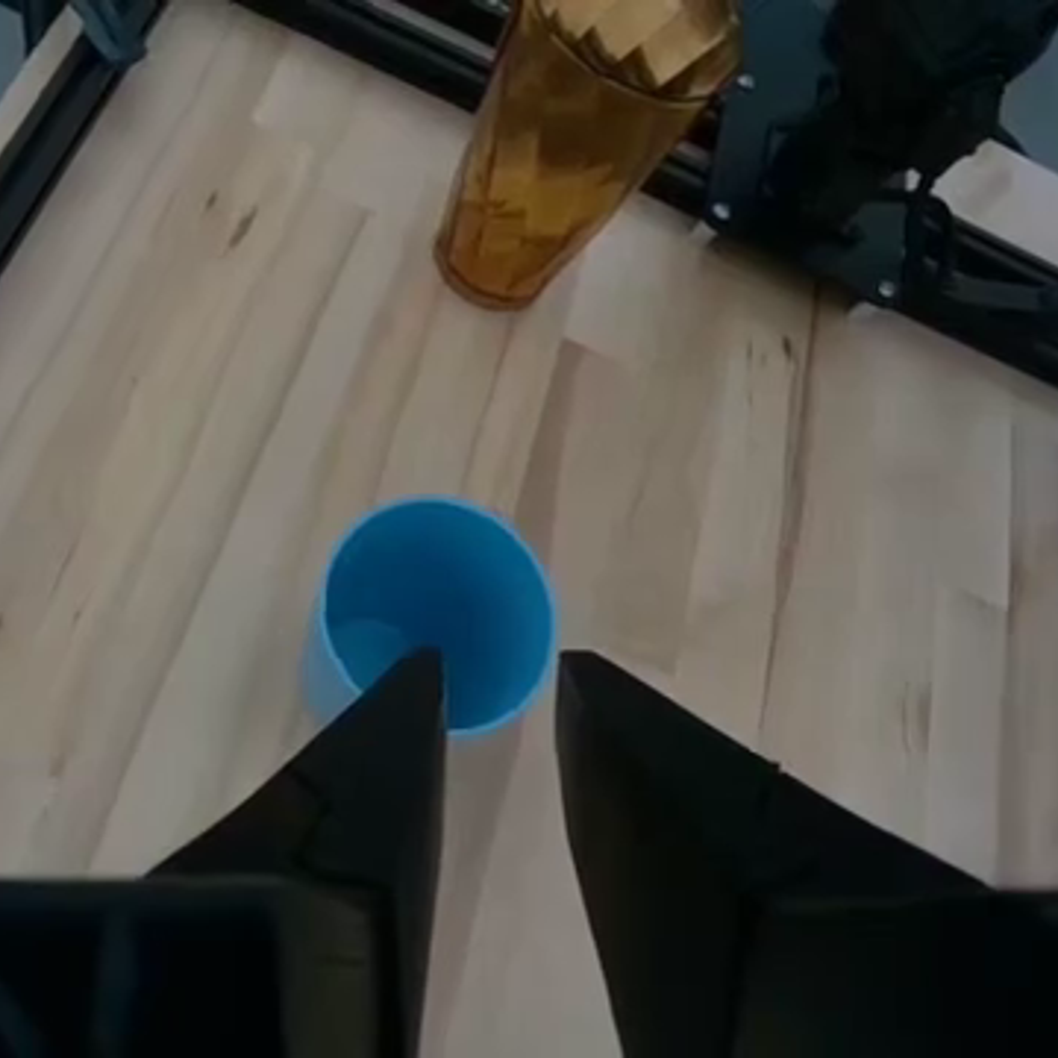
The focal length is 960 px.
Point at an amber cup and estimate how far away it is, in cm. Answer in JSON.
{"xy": [612, 69], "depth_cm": 34.6}
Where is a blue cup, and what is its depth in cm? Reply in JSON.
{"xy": [436, 583], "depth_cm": 35.8}
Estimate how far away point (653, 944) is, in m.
0.079
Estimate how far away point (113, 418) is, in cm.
40.1
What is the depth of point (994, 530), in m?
0.523
